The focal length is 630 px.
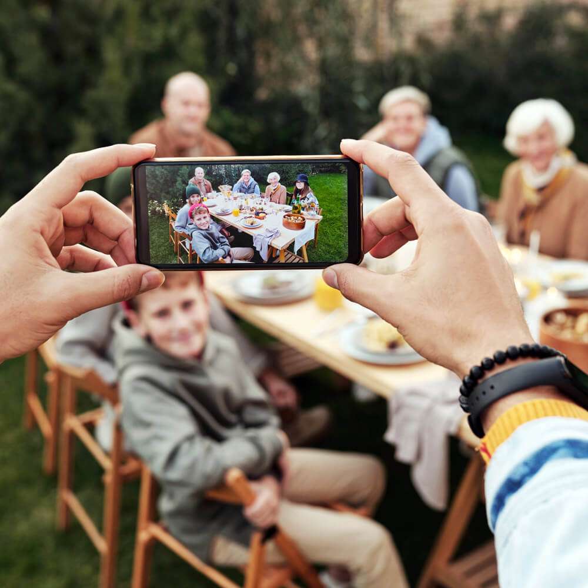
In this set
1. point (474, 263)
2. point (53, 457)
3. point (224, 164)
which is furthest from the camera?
point (53, 457)

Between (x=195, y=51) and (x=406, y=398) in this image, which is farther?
(x=195, y=51)

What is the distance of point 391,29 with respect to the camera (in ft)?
18.0

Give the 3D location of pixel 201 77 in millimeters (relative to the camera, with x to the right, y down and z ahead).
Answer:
(-786, -1852, 5371)

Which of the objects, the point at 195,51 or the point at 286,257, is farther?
the point at 195,51

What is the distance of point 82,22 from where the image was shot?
15.6 ft

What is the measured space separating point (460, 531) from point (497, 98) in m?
6.21

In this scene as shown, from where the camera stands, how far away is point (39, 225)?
0.91 meters

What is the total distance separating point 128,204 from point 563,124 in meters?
2.26

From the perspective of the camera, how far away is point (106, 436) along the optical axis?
2.35 meters

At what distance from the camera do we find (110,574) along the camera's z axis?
7.41 feet

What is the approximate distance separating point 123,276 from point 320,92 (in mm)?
5055

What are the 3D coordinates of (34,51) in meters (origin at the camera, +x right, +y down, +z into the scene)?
(-1.87, -1.75, 4.53)

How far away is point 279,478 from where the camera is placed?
6.41 ft

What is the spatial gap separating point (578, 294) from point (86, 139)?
11.9 feet

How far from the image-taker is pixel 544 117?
10.7 feet

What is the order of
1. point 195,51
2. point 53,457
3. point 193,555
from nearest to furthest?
point 193,555
point 53,457
point 195,51

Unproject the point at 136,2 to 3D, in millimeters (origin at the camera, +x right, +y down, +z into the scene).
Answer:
(-1202, -2218, 4785)

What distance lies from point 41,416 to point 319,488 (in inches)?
70.8

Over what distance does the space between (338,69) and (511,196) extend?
2.56 m

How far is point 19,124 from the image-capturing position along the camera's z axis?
471 cm

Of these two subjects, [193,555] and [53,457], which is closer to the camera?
[193,555]

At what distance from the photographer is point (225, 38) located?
592 cm
